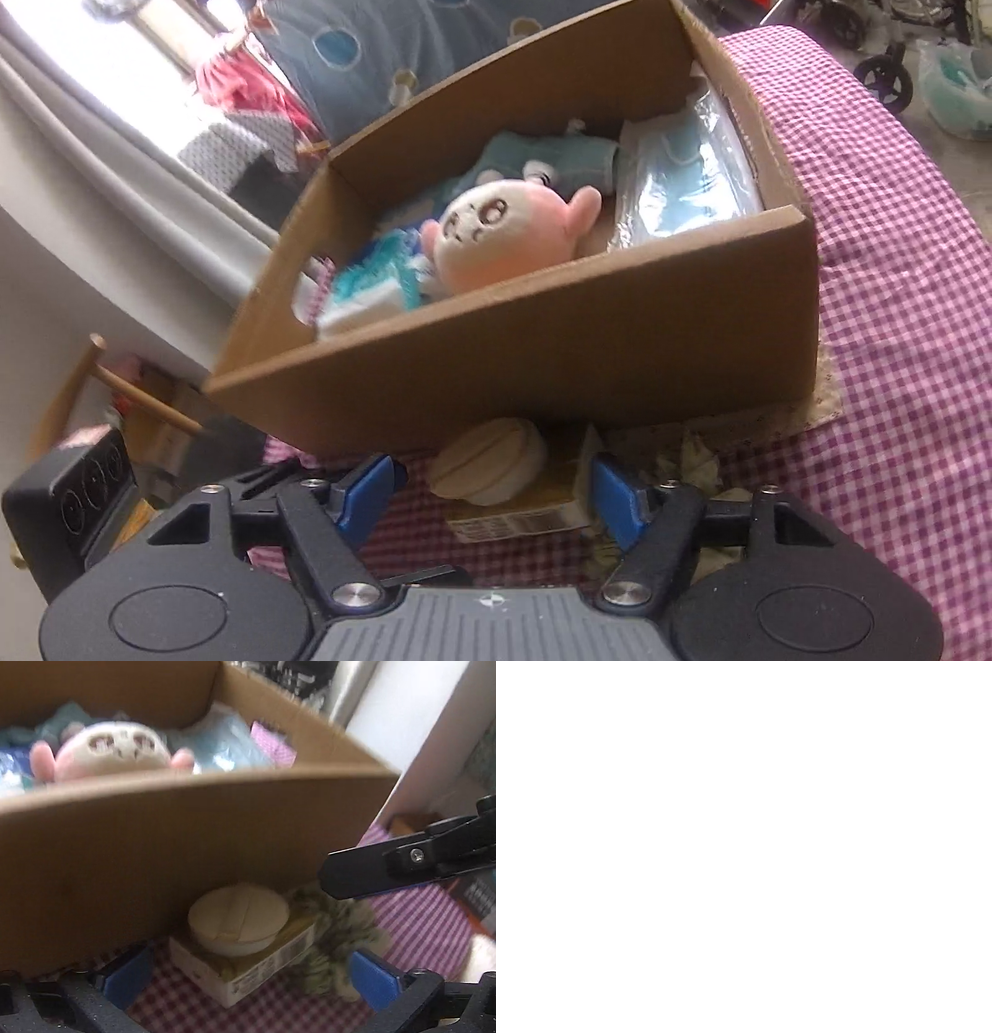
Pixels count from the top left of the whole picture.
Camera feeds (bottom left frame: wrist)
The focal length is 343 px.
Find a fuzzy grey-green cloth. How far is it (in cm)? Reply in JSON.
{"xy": [336, 931], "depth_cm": 21.5}
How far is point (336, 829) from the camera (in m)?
0.22
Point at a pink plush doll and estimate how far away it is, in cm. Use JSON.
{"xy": [114, 752], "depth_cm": 18.9}
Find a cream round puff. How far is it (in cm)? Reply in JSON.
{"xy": [239, 913], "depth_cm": 15.3}
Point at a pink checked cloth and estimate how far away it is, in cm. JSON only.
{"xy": [251, 1013], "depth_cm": 18.2}
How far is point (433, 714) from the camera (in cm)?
76.7
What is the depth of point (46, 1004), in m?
0.07
